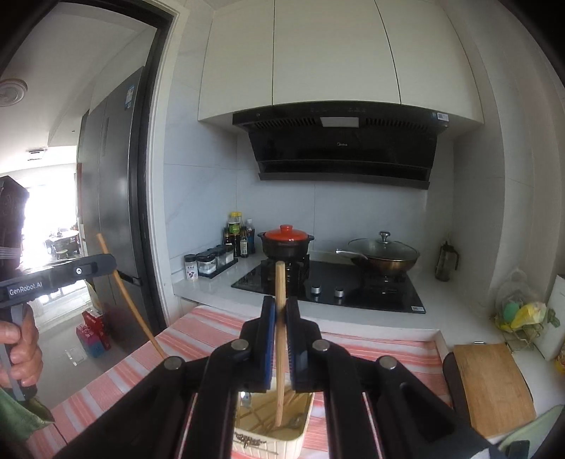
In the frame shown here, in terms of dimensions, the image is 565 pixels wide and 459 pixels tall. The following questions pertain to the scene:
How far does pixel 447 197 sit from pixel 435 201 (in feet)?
0.265

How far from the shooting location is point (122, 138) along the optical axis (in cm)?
72.7

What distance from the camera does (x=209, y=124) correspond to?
3.083ft

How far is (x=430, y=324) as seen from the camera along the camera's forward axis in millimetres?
542

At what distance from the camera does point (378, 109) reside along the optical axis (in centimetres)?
61.9

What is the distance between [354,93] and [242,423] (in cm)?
101.5

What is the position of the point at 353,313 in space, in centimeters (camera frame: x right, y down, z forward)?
(24.6, 23.0, 66.2)

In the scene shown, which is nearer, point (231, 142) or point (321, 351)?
point (321, 351)

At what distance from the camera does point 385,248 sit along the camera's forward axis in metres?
0.777

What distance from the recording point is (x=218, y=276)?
0.952 m

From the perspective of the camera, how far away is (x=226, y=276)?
37.54 inches

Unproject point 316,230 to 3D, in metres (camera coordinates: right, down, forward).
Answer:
(0.210, -0.075, 1.186)

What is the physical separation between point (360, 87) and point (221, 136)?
76.4 cm

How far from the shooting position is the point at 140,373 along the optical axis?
0.415 metres

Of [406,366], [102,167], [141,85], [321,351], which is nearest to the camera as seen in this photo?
[321,351]

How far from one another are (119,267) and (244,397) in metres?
1.000

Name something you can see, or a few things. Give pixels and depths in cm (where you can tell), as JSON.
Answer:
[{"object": "wooden cutting board", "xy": [494, 385]}, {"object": "fridge", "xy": [106, 212], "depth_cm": 88.8}]

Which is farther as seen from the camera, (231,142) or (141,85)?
(231,142)
